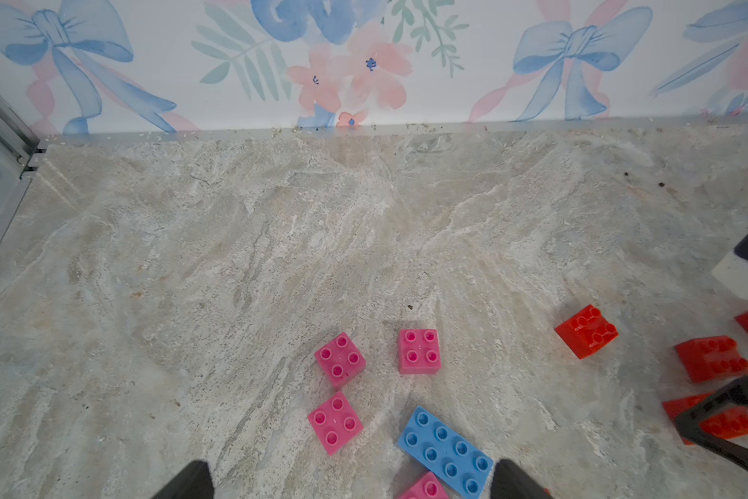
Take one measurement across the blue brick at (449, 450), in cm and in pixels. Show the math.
True span ≈ 3.1 cm
Edge pixels: (433, 472), (460, 436)
Apparent span = √((460 - 433)² + (472 - 436)²) = 45 px
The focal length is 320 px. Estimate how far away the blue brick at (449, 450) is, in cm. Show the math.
Depth = focal length × true span / apparent span = 320 × 3.1 / 45 = 22.0 cm
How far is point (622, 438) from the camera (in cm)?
25.9
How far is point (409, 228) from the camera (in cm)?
34.7
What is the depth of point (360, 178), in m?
0.379
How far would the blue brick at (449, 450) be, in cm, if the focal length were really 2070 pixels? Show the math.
Depth = focal length × true span / apparent span = 2070 × 3.1 / 45 = 142.6 cm
